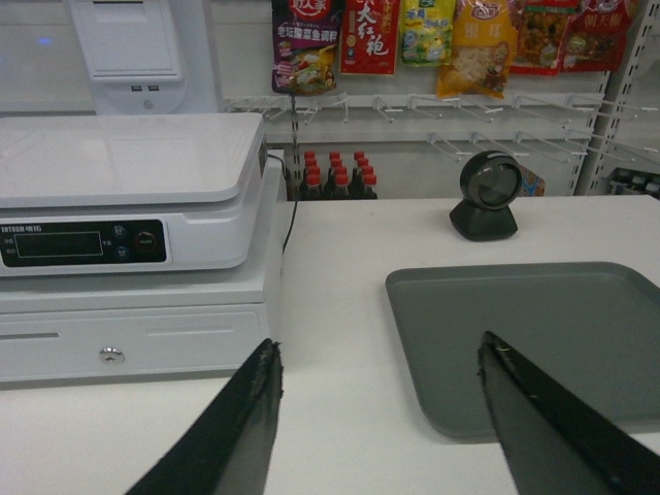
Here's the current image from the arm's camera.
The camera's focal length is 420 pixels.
**Question:** What's the distance between the gripper's fingertips and the white weighing scale located at (142, 224)?
**Answer:** 290 mm.

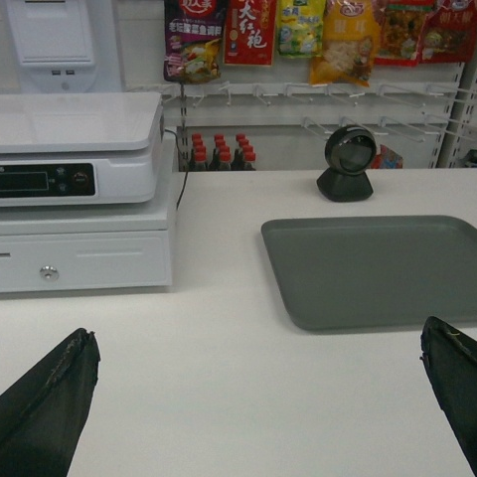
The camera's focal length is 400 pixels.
**Question:** What's the distance between the gripper's fingertips and the white weighing scale located at (106, 238)?
**Answer:** 398 mm.

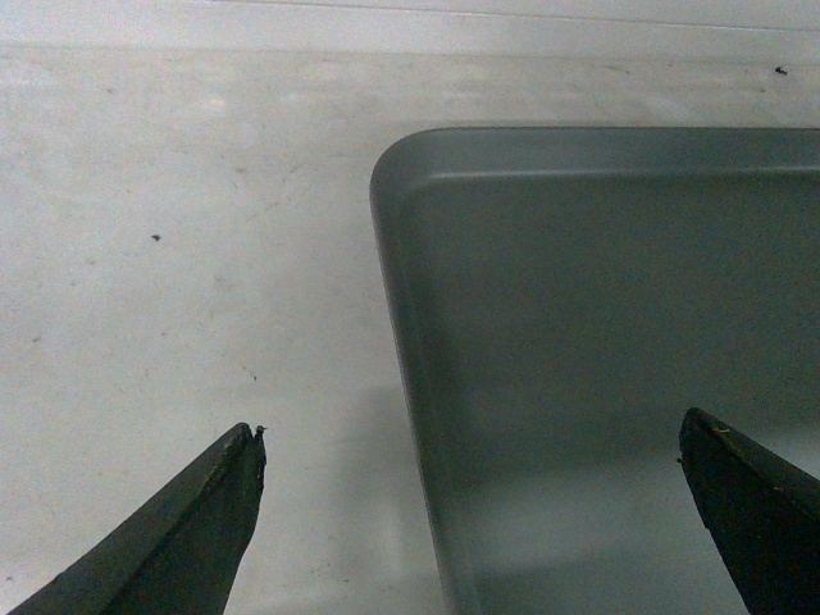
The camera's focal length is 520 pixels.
**Question:** What's the distance between the gripper's fingertips and the tray located at (593, 282)?
**Answer:** 95 mm.

